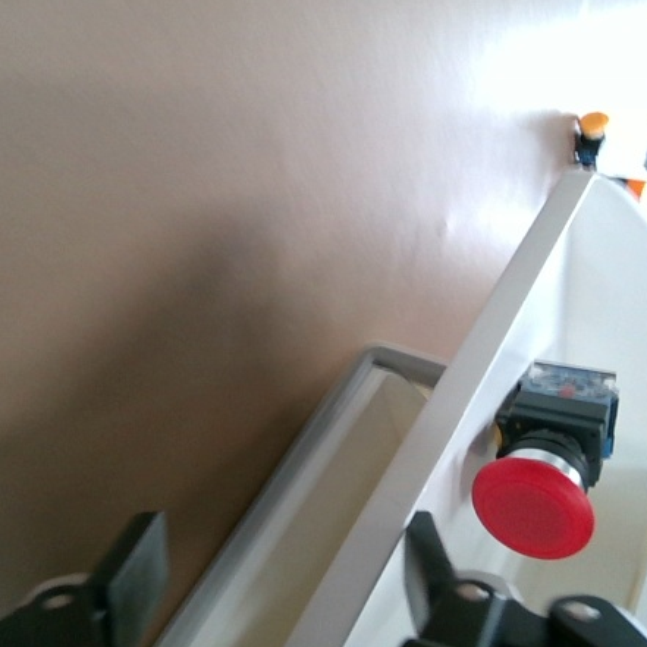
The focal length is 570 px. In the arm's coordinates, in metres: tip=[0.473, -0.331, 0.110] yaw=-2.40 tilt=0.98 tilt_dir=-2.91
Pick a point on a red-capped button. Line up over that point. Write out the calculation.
Red-capped button: pixel (530, 505)
Spot straight below the gripper: (285, 535)
Error right in the picture ≈ 0.062 m
Error up in the picture ≈ -0.011 m (measured parallel to the ground, though from here the point appears above the landing spot)
Picture right, in the arm's axes = (cos(yaw), sin(yaw)) = (cos(-2.40), sin(-2.40)) = (-0.737, -0.675)
Picture up, in the arm's axes = (-sin(yaw), cos(yaw)) = (0.675, -0.737)
Move = error right × picture right + error up × picture up = 0.062 × (-0.737, -0.675) + (-0.011) × (0.675, -0.737) = (-0.053, -0.034) m
Target = tip + move = (0.473, -0.331) + (-0.053, -0.034) = (0.420, -0.365) m
Length of the move = √((-0.053)² + (-0.034)²) = 0.063 m
Lined up before the move (within 0.02 m)? 0.063 ≥ 0.02, so no
